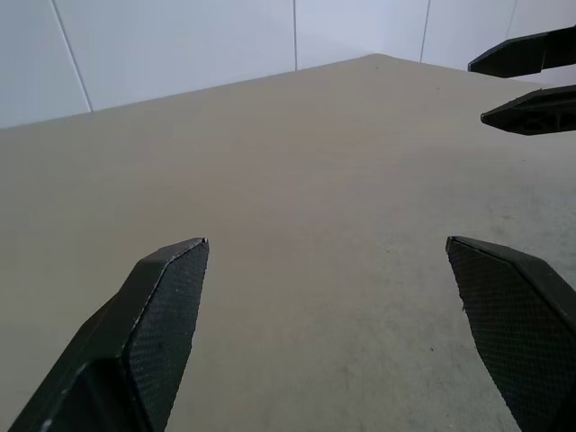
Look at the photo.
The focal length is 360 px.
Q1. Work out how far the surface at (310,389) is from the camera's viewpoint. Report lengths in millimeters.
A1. 174 millimeters

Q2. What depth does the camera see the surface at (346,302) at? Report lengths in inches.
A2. 8.7 inches

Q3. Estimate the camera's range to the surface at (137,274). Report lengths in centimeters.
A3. 7.4 centimeters

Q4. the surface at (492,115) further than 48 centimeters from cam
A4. no

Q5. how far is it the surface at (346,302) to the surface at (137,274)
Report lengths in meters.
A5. 0.168 meters

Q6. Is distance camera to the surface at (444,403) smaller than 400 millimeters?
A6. yes

